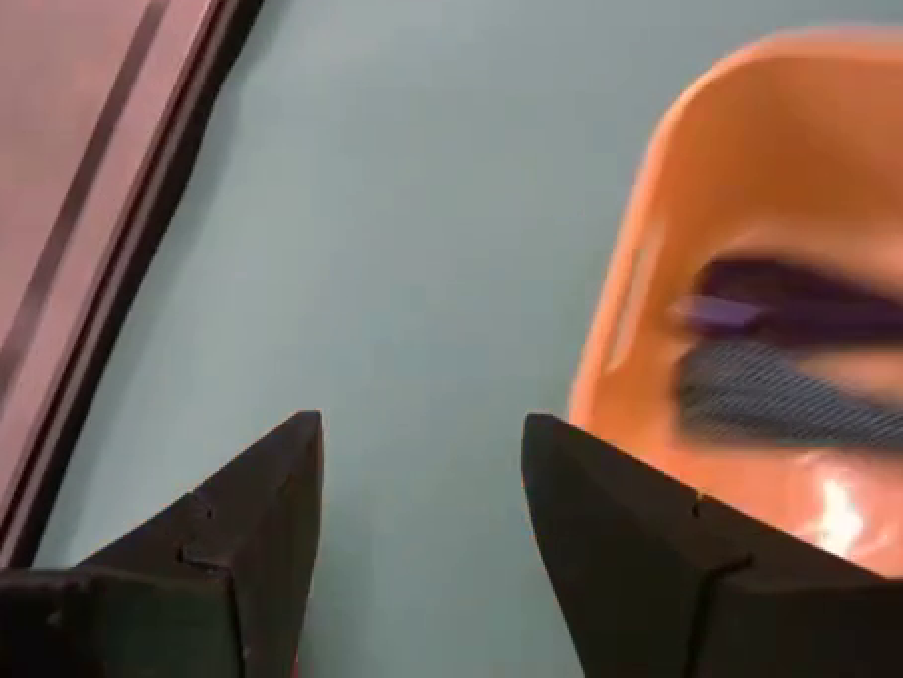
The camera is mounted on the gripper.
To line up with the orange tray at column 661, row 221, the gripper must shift right.
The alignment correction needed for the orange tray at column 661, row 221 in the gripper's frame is 7 cm to the right and 2 cm up.
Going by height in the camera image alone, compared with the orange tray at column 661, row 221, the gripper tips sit lower.
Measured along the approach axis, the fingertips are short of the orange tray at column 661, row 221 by 9 cm.
